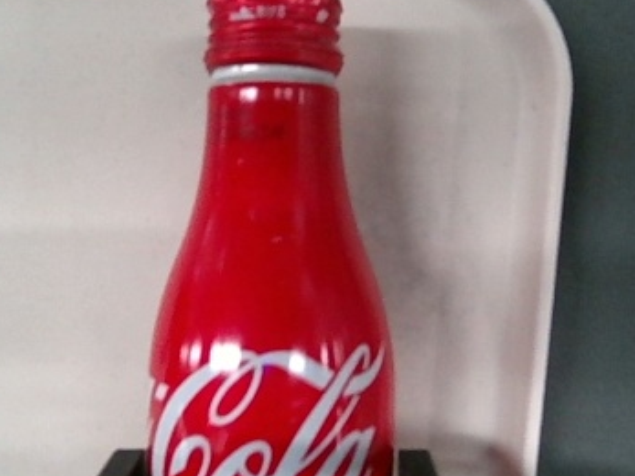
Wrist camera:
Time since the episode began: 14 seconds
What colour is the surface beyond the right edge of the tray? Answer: Dark grey-green
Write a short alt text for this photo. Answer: A red Cola bottle lies on a pale tray, with dark gripper tips at the bottom edge.
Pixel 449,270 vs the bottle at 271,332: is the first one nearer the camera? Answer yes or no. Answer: no
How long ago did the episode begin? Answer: 14 seconds
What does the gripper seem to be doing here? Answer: It seems to be picking up or putting down a bottle on a tray.
